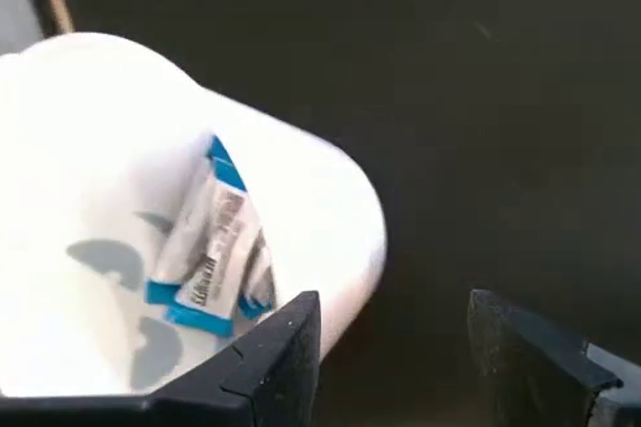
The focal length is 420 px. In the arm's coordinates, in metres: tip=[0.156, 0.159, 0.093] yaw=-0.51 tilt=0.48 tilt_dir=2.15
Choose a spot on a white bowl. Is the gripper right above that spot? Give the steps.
White bowl: pixel (92, 118)
Spot straight below the gripper: (475, 244)
Gap right in the image ≈ -0.126 m
Gap up in the image ≈ 0.055 m
Image right, in the arm's axes = (cos(yaw), sin(yaw)) = (cos(-0.51), sin(-0.51)) = (0.873, -0.488)
Image up, in the arm's axes = (-sin(yaw), cos(yaw)) = (0.488, 0.873)
Move = gap right * image right + gap up * image up = -0.126 * (0.873, -0.488) + 0.055 * (0.488, 0.873) = (-0.083, 0.110) m
Goal = tip + move = (0.156, 0.159) + (-0.083, 0.110) = (0.073, 0.269) m
Distance to move = sqrt((-0.083)^2 + 0.110^2) = 0.138 m
Lined up (within 0.02 m)? 0.138 >= 0.02, so no
